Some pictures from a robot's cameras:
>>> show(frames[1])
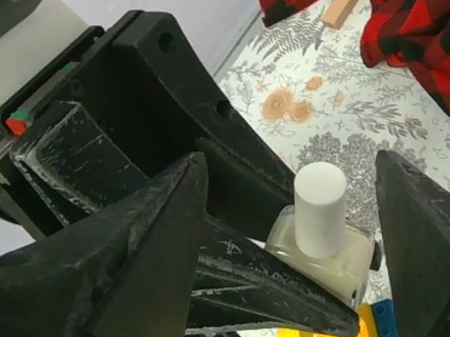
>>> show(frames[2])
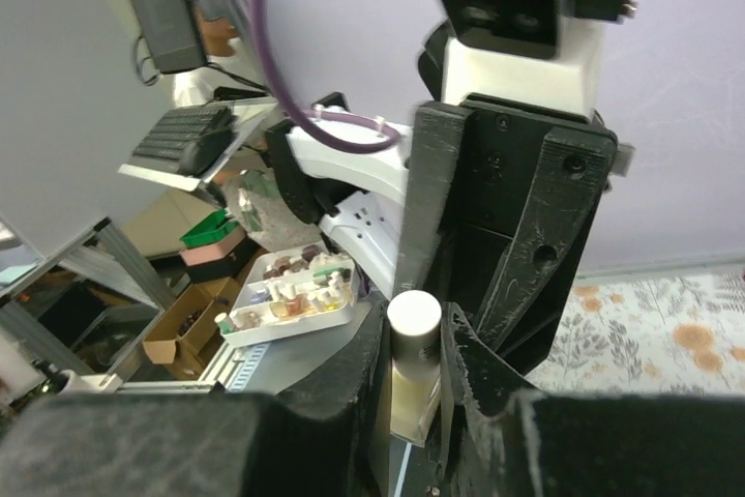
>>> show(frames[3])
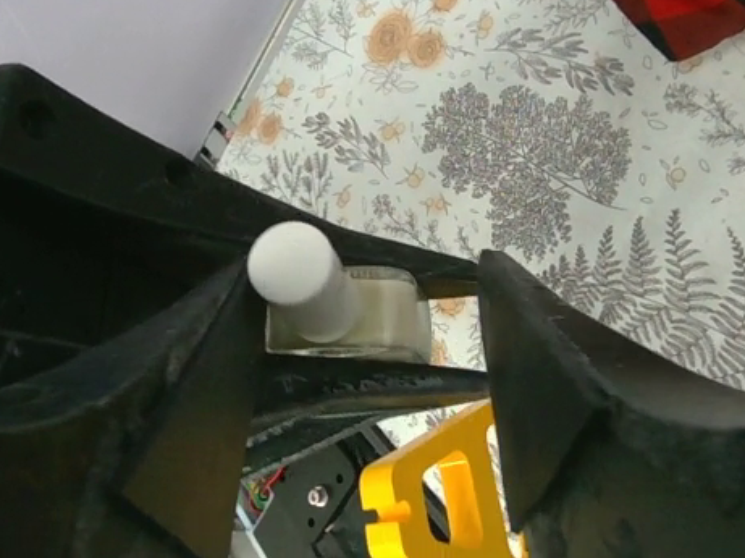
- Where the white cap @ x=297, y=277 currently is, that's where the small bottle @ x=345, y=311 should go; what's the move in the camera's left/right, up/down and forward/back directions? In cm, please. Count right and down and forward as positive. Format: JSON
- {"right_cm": -0.8, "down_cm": -0.9, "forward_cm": -1.6}
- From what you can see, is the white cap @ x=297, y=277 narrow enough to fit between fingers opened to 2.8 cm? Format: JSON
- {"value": true}
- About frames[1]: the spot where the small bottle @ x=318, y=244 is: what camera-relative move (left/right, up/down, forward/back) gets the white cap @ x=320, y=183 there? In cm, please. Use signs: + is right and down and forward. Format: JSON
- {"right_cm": 0.0, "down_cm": 2.1, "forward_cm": 1.3}
